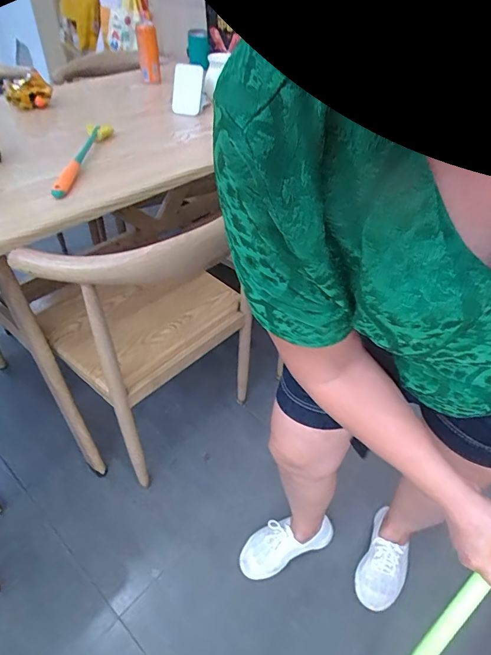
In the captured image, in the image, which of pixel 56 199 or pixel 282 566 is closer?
pixel 56 199

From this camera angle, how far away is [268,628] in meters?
0.902

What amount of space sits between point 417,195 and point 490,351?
12.6 cm

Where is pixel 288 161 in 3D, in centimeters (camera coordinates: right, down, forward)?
(2.3, -9.0, 22.4)

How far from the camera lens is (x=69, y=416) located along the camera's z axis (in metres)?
0.975

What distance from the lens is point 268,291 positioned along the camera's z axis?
0.310 m

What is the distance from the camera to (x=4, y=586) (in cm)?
90.7

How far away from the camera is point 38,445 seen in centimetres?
118.1

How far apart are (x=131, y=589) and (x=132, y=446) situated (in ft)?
1.094

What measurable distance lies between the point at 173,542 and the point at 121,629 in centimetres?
20.0

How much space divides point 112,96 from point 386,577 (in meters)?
1.367

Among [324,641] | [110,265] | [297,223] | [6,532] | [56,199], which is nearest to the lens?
[297,223]

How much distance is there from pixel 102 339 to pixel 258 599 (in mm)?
700

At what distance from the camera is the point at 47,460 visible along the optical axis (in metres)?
1.146

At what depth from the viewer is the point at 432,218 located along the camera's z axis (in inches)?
8.95

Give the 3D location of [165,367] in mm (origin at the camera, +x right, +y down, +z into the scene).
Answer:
(-173, 86, 892)

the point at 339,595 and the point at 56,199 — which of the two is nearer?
the point at 56,199

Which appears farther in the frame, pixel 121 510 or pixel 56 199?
pixel 121 510

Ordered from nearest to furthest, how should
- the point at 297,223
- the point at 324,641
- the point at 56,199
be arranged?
the point at 297,223 < the point at 56,199 < the point at 324,641

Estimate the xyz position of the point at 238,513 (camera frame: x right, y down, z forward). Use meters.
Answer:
(-0.018, 0.487, 1.078)

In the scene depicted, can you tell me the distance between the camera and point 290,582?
3.154 feet

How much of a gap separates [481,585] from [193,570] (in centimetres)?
69.3

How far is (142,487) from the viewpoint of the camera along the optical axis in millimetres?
1085
